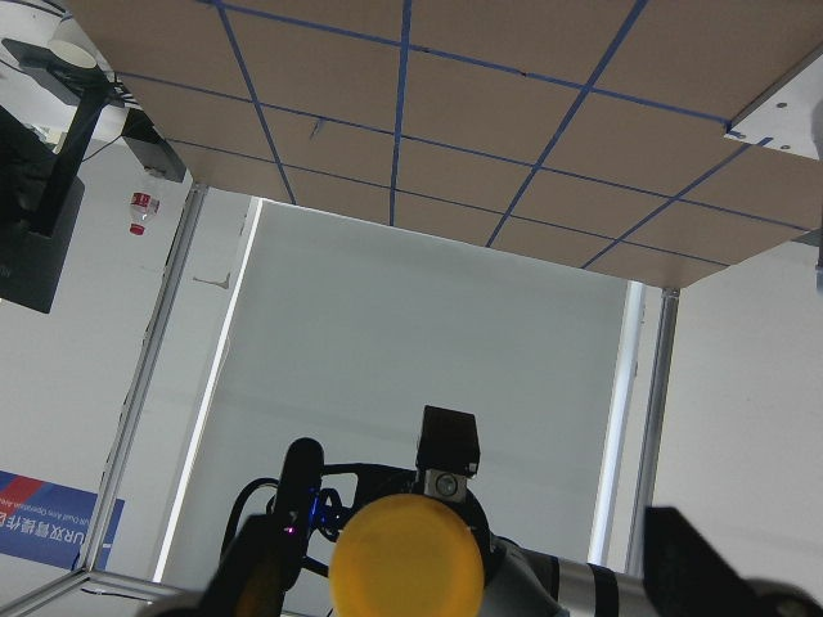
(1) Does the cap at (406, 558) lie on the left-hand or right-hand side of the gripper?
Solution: Left, as far as I can tell.
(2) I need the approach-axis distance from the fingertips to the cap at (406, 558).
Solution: 0.135 metres from the fingertips.
